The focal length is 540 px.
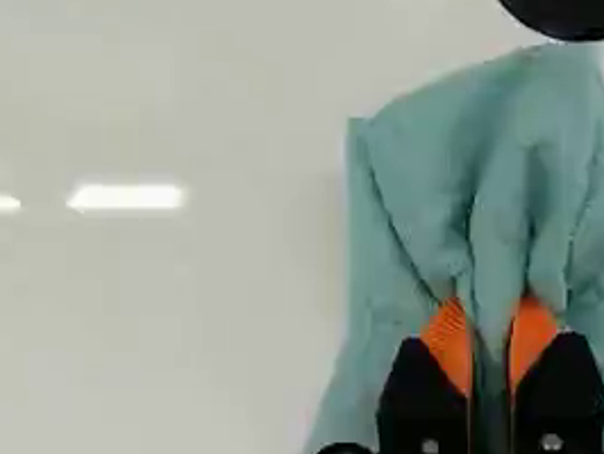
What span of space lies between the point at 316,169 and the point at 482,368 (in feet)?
0.443

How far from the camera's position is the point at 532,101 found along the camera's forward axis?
14.6 centimetres

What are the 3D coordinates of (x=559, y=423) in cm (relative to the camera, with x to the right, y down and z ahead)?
(5.5, 4.4, 10.9)

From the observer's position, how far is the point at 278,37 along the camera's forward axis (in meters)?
0.276

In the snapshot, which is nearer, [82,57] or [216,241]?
[216,241]

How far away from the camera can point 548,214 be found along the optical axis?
138mm

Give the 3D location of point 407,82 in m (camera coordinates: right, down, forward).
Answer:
(0.047, -0.066, 0.247)

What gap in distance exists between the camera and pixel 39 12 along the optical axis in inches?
12.61

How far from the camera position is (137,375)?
0.246 m

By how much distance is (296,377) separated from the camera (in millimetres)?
224

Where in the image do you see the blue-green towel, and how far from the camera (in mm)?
[498,150], 147 mm

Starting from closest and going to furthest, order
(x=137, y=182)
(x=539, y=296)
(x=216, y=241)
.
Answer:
(x=539, y=296) → (x=216, y=241) → (x=137, y=182)

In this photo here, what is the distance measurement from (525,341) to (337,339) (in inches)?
4.17

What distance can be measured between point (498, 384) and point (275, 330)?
11.4cm

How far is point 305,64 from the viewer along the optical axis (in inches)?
10.51

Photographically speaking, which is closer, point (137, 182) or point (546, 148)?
point (546, 148)

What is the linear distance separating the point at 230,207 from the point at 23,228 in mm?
89

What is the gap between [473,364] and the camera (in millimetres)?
132
